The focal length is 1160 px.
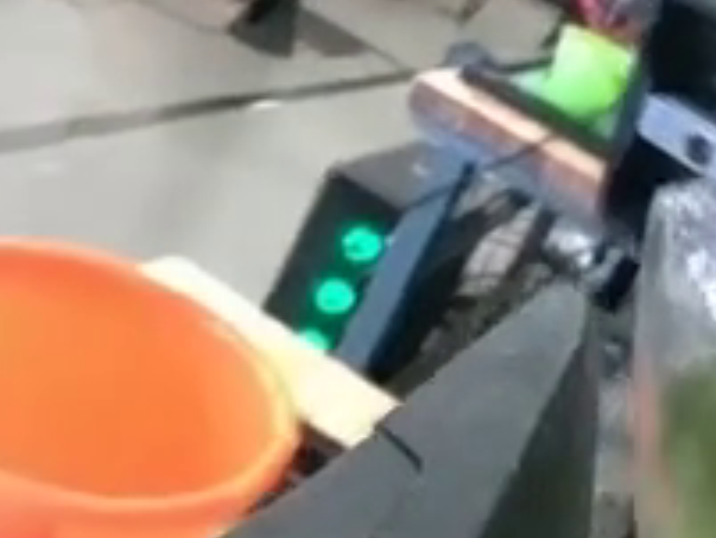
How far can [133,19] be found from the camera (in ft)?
13.20

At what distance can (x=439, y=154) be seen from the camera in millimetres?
1732

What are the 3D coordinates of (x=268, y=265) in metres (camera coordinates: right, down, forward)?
(-0.198, -0.014, 2.935)

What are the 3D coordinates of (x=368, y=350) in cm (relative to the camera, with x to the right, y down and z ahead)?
(2.7, 13.2, 197.8)

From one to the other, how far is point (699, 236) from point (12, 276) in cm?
45.0

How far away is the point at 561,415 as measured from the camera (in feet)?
0.27

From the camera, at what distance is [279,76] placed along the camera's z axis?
163.75 inches

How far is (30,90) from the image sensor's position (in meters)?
3.25

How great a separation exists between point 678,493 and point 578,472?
0.03m

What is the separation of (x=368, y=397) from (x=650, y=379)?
71.4 cm

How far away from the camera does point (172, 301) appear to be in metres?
0.55

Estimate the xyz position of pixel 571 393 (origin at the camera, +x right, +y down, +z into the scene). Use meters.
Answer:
(0.016, 0.009, 0.085)

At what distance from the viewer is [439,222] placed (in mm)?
1828

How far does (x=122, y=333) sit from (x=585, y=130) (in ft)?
4.44

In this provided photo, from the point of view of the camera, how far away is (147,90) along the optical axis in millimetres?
3578

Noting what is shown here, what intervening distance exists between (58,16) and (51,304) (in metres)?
3.42

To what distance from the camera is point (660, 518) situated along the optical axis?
11.5cm
